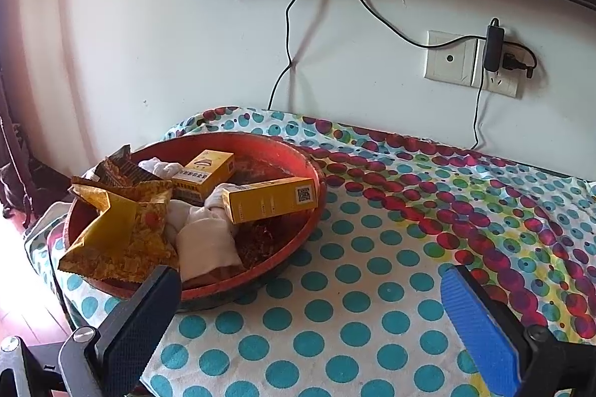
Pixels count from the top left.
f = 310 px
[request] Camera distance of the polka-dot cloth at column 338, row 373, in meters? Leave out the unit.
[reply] 0.201
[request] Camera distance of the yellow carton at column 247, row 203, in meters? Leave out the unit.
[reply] 0.290
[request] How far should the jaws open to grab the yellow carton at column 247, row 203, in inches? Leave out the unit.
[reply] 1.4
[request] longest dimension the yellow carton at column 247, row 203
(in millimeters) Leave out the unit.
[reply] 94
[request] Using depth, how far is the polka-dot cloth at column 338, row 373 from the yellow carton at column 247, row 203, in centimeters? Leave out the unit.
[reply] 17.3
